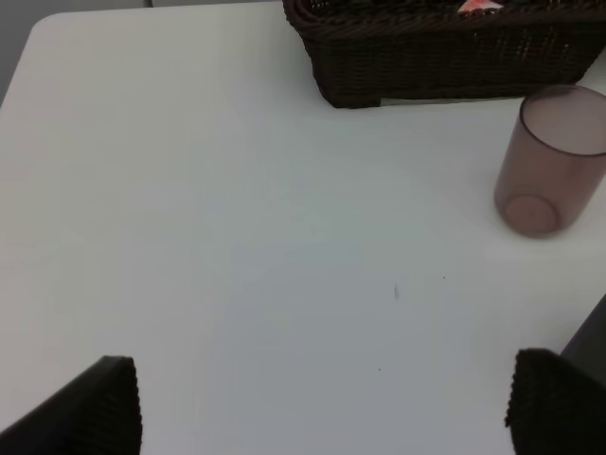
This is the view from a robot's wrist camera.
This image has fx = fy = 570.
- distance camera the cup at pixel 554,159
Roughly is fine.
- approximately 39 cm
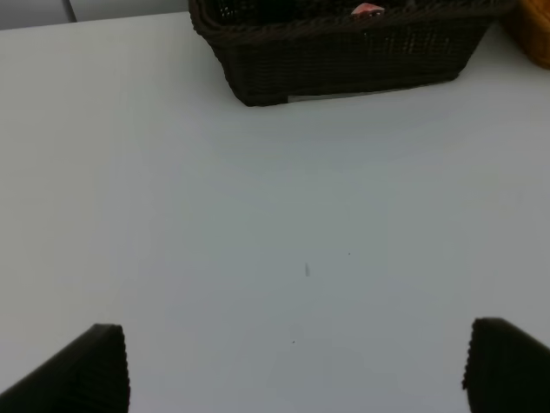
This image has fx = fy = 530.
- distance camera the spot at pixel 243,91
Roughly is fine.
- approximately 55 cm
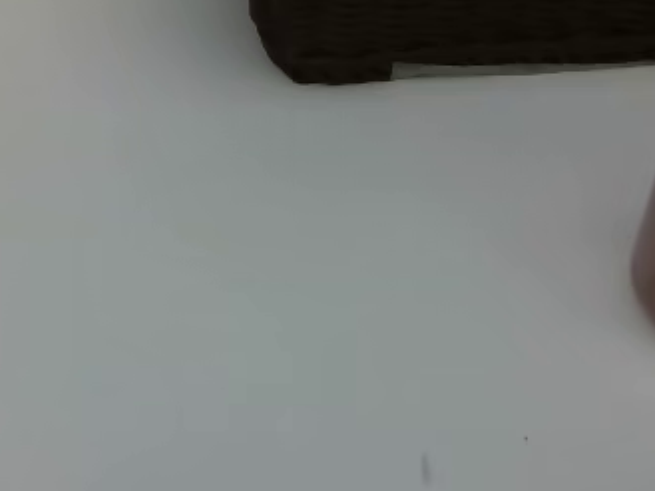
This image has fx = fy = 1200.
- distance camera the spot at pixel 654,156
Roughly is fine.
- approximately 54 cm
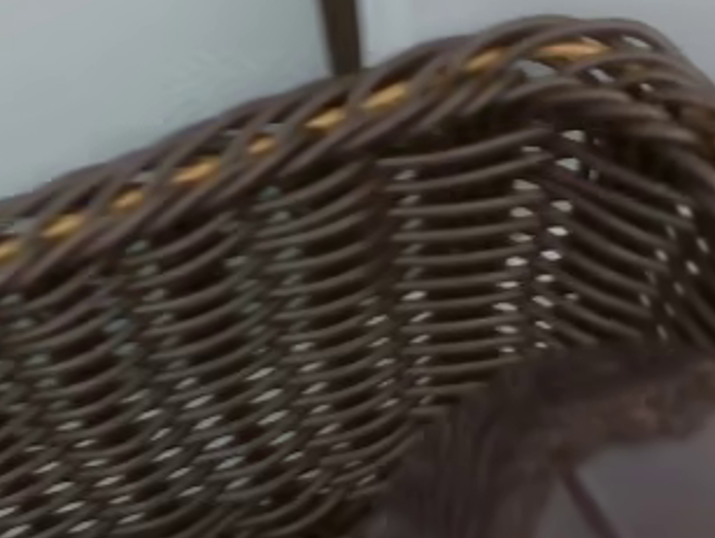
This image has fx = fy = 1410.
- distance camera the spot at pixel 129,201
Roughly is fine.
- approximately 30 cm
